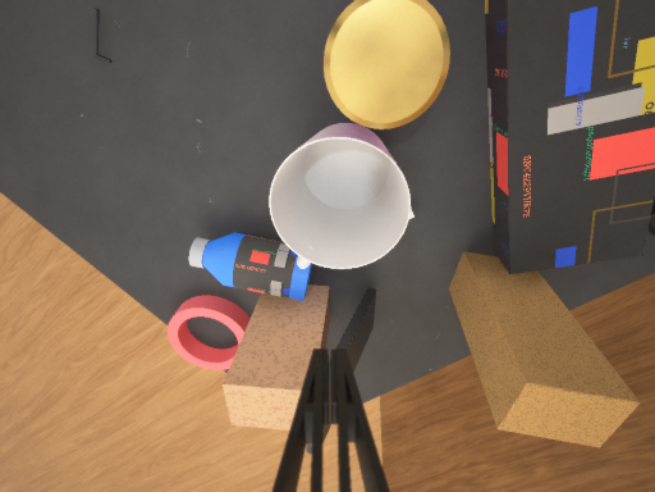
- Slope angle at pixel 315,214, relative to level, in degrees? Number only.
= 85
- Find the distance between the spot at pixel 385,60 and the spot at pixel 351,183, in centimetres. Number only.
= 16
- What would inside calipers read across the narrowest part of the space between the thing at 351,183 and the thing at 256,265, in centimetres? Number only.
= 1
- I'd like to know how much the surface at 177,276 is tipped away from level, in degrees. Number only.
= 0
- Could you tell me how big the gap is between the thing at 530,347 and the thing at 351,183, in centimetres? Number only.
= 10
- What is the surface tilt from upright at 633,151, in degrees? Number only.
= 90
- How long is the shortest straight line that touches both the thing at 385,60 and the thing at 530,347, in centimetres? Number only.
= 17
